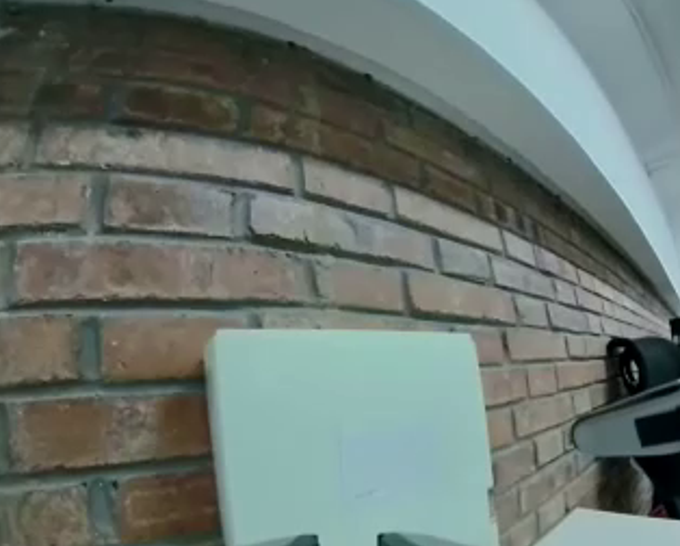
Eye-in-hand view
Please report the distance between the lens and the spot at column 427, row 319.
In camera coordinates, the spot at column 427, row 319 has a depth of 36.5cm.
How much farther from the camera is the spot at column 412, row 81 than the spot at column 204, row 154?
From the camera, the spot at column 412, row 81 is more distant than the spot at column 204, row 154 by 13.8cm.
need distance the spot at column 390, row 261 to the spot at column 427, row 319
The spot at column 427, row 319 lies at a distance from the spot at column 390, row 261 of about 7.8cm.
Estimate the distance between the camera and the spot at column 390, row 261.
The estimated depth of the spot at column 390, row 261 from the camera is 36.5cm.
